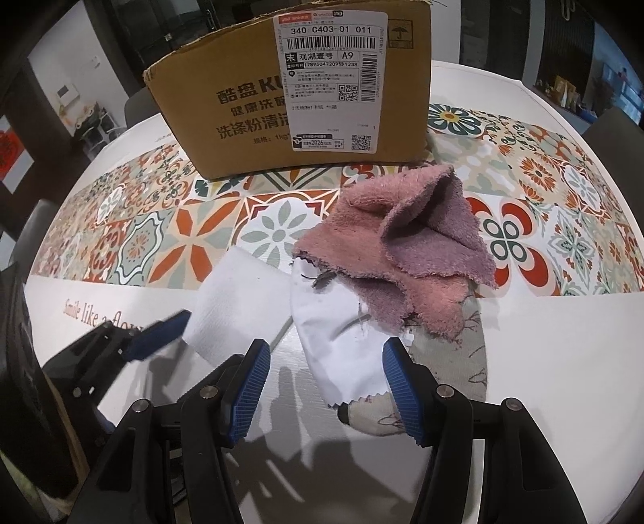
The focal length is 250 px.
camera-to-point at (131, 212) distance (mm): 257
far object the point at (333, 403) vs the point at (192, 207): point at (192, 207)
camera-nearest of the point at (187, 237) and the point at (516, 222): point at (516, 222)
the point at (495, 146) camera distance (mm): 204
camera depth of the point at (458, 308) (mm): 110
